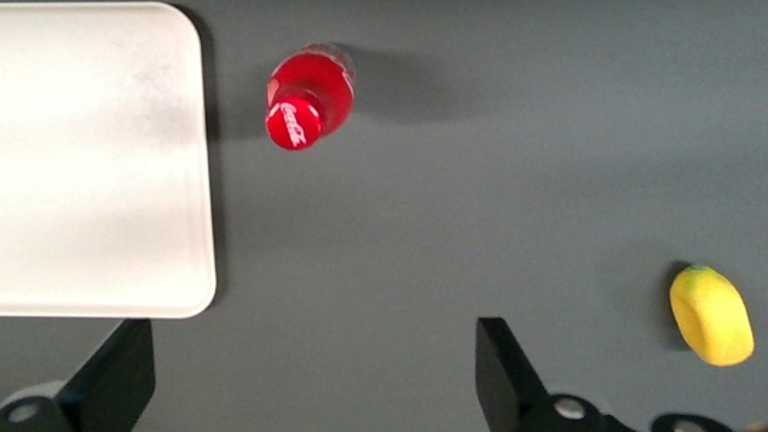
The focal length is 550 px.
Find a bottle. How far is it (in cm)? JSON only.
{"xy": [309, 89], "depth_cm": 27.5}
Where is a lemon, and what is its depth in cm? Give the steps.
Position in the image: (708, 307)
Opposite edges: (691, 265), (730, 363)
Size in pixels = sqrt((730 - 691)^2 + (363 - 265)^2) = 105 px
Real size ≈ 8.1 cm
Distance from the camera = focal length * real size / size in pixels = 550 * 8.1 / 105 = 42.4 cm
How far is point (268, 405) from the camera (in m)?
0.50
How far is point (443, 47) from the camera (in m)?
0.43
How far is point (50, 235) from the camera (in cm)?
46.6
